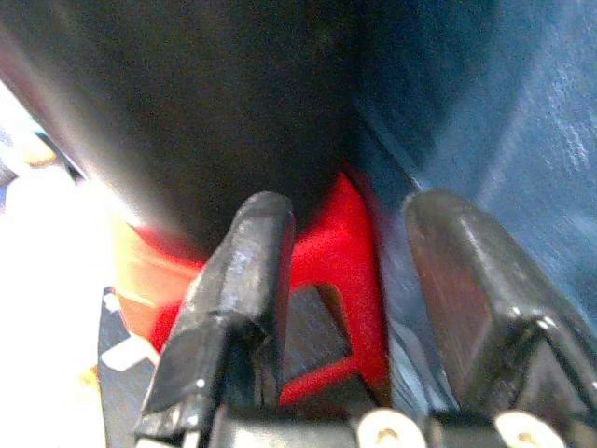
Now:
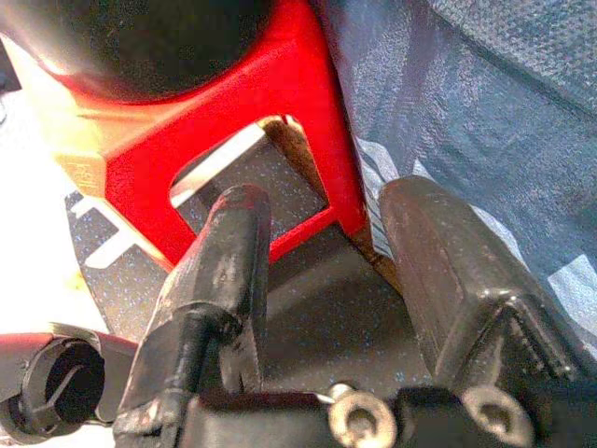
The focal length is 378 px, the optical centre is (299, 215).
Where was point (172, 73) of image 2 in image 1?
hidden
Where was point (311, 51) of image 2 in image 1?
[358, 235]
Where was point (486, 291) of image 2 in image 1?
on the gripper
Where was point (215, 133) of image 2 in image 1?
hidden
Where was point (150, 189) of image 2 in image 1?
hidden
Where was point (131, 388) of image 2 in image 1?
on the gripper
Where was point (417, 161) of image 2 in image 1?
hidden
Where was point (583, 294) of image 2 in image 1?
out of view
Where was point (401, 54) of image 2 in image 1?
hidden
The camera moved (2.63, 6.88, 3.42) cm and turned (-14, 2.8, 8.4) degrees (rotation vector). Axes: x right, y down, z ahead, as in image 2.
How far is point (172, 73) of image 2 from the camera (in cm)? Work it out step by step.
Same point in image 1: hidden, so can't triangulate
Estimated depth ≈ 30.4 cm
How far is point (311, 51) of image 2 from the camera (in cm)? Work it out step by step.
Same point in image 1: (358, 235)
Lens distortion: small
Without the rotation = (358, 235) rotated by (14, -2.8, -8.4) degrees = (336, 135)
Shift in y = 135 - 51 = 84 px
Pixels from centre = 135 - 215 = -80 px
Depth = (focal length × move down - pixels from centre × move ahead) / shift = (378 × 6.88 - (-80) × 3.42) / 84 = (2600.64 - (-273.6)) / 84 = 2874.24 / 84 = 34.2 cm
